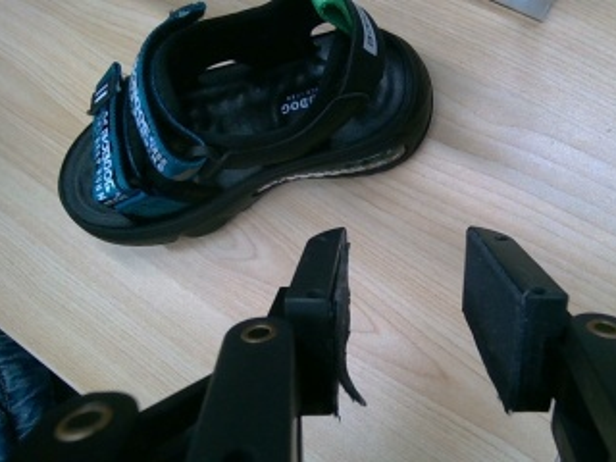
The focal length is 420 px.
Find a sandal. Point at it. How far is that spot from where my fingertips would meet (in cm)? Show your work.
Where the fingertips would meet: at (405, 263), depth ≈ 11.2 cm
Sandal: at (258, 102), depth ≈ 20.7 cm
Forward = object depth − fingertip depth = 20.7 − 11.2 = 9.5 cm
Right of the fingertips ≈ -6.5 cm
Down from the fingertips ≈ -7.2 cm
Straight-line distance = √(forward² + right² + down²) = √(9.5² + (-6.5)² + (-7.2)²) = 13.6 cm
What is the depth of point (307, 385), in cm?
7.7
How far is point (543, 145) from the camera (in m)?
0.207
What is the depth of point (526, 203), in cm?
20.5
